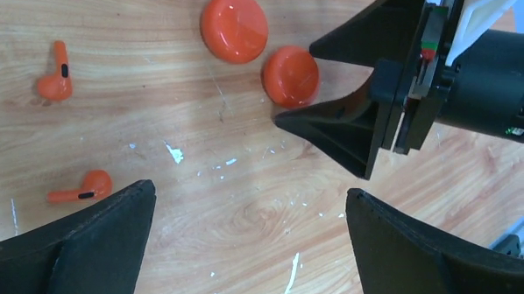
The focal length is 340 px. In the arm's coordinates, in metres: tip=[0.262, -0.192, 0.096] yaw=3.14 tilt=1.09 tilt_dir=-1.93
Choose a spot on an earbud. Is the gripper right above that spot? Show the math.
Earbud: at (96, 187)
Going straight down, the gripper lands at: (174, 188)
Offset right in the image ≈ -0.049 m
Offset up in the image ≈ -0.001 m
Image right, in the arm's axes = (cos(yaw), sin(yaw)) = (cos(3.14), sin(3.14)) = (-1.000, 0.002)
Image up, in the arm's axes = (-sin(yaw), cos(yaw)) = (-0.002, -1.000)
Move = offset right × image right + offset up × image up = -0.049 × (-1.000, 0.002) + (-0.001) × (-0.002, -1.000) = (0.049, 0.001) m
New position = tip + move = (0.262, -0.192) + (0.049, 0.001) = (0.311, -0.191) m
Distance to move = √(0.049² + 0.001²) = 0.049 m
Lined up (within 0.02 m)? 0.049 ≥ 0.02, so no
